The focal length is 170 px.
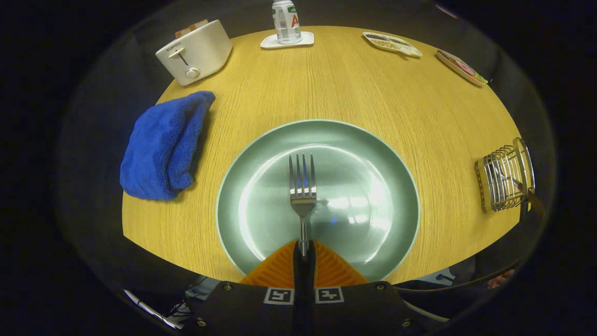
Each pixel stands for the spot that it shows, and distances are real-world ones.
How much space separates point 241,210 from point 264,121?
5.14 inches

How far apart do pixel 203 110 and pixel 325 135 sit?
0.162 m

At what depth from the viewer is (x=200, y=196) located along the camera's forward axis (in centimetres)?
17.8

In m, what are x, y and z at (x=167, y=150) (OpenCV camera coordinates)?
(-0.146, -0.024, 0.142)

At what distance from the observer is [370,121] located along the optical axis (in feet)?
0.648

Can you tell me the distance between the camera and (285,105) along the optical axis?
0.715 feet

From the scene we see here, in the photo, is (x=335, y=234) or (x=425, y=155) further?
(x=425, y=155)

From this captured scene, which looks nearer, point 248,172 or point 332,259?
point 332,259

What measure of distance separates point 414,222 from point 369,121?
0.489ft

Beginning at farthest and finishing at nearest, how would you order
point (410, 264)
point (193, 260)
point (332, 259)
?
point (193, 260), point (410, 264), point (332, 259)

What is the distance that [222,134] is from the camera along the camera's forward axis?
20.9cm

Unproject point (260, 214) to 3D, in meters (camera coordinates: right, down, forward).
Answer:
(-0.039, 0.053, 0.161)

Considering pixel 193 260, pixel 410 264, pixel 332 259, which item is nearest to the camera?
pixel 332 259

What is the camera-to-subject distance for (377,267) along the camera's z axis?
0.390 feet

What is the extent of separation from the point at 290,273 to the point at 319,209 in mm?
82

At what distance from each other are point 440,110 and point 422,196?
0.196 metres

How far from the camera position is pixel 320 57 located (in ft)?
0.880

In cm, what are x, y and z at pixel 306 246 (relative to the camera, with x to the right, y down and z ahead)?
(0.6, 7.4, 12.4)

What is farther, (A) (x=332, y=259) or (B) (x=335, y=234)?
(B) (x=335, y=234)

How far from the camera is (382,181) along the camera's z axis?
15.7 cm

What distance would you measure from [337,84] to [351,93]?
0.030 meters

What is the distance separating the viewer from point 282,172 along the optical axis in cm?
17.3

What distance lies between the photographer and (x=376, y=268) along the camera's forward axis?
0.390 feet
